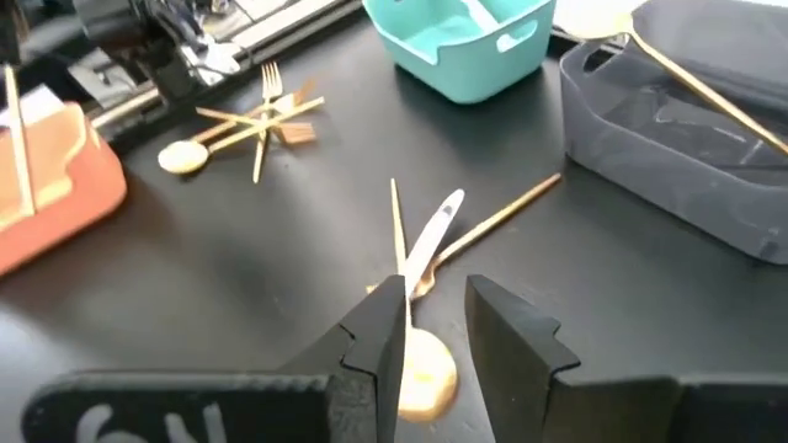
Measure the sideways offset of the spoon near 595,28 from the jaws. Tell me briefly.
Roughly 5.5 inches to the right.
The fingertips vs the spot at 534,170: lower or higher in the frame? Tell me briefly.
In the frame, the fingertips appear lower than the spot at 534,170.
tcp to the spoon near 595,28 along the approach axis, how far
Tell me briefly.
Approximately 9.9 inches.
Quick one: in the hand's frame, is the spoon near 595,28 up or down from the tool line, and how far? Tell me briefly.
About 3.5 inches up.
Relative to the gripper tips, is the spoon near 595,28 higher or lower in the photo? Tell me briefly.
In the photo, the spoon near 595,28 appears higher than the gripper tips.
